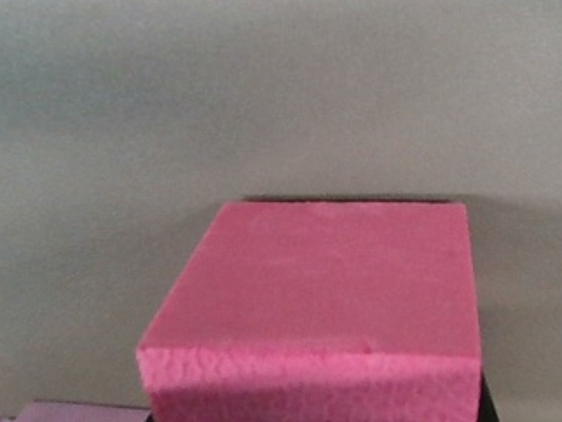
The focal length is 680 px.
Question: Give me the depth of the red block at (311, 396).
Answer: I'd estimate 11.9 cm.

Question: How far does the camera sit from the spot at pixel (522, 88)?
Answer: Around 15.3 cm.

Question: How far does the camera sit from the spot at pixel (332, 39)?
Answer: The spot at pixel (332, 39) sits about 15.7 cm away.

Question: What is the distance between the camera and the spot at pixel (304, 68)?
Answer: That's 16.1 cm.

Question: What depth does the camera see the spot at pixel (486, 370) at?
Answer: Estimated at 18.9 cm.

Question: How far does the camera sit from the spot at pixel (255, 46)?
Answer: Roughly 16.1 cm.

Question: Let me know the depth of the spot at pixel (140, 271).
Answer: The depth is 19.4 cm.

